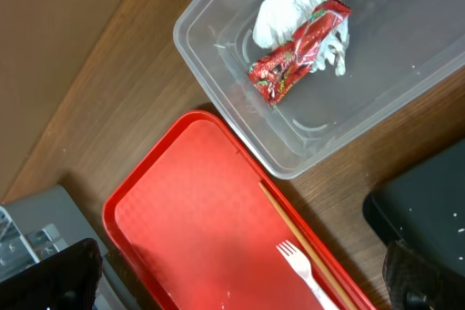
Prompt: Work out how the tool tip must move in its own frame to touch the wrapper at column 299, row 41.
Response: Right by 55 mm / up by 43 mm / forward by 232 mm.

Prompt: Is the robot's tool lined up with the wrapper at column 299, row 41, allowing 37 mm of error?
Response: No.

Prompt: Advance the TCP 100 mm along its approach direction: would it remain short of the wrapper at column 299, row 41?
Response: Yes.

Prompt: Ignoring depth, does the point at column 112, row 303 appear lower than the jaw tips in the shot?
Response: Yes.

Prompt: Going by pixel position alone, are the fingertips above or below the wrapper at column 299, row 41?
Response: Below.

